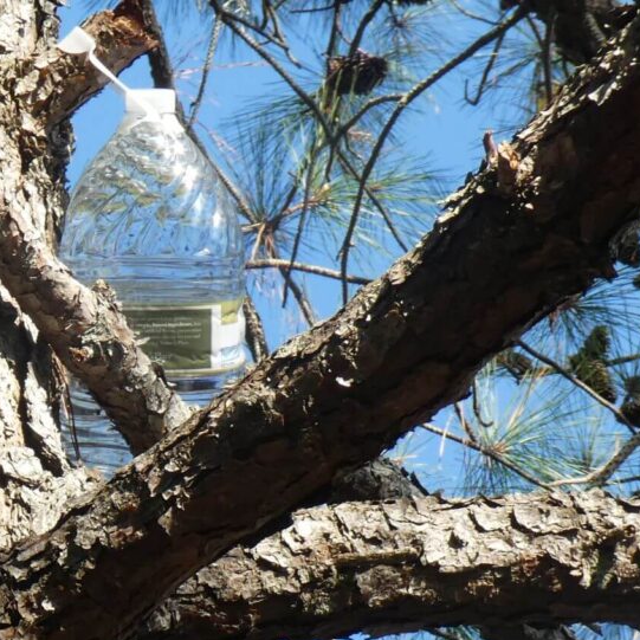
| more distant: the spot at pixel (x=413, y=566) or the bottle label seen at (x=189, y=335) | The bottle label seen at (x=189, y=335) |
| more distant: the clear plastic water bottle seen at (x=159, y=260) or the spot at pixel (x=509, y=286) | The clear plastic water bottle seen at (x=159, y=260) |
| sensor-to-spot at pixel (x=209, y=505) distance | 973 millimeters |
| the spot at pixel (x=290, y=374) camera depth | 956 millimeters |
| the bottle label seen at (x=189, y=335) → the clear plastic water bottle seen at (x=159, y=260) length | 182 millimeters |
| estimated 3D distance, the spot at pixel (x=413, y=566) to the spot at pixel (x=509, y=286) | 222 millimeters |
| true distance the spot at pixel (x=209, y=505) to the spot at pixel (x=290, y=374) | 70 millimeters |
